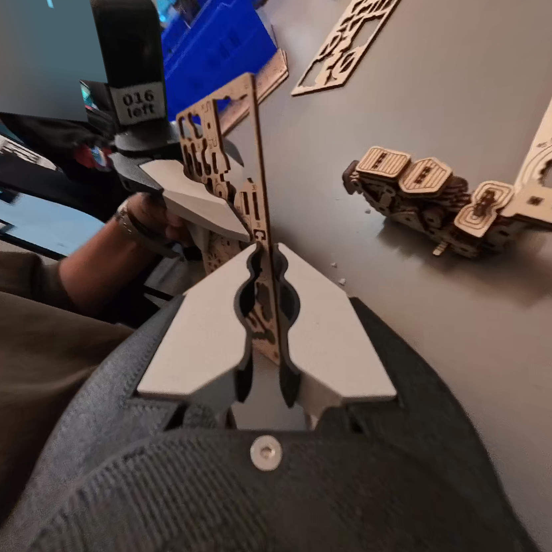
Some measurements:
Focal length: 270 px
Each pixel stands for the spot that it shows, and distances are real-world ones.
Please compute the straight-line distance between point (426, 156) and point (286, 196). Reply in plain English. My estimate is 12.0 centimetres.
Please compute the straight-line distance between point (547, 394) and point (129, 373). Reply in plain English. My estimate is 14.2 centimetres.
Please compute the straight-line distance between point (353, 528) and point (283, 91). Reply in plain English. My estimate is 43.1 centimetres.
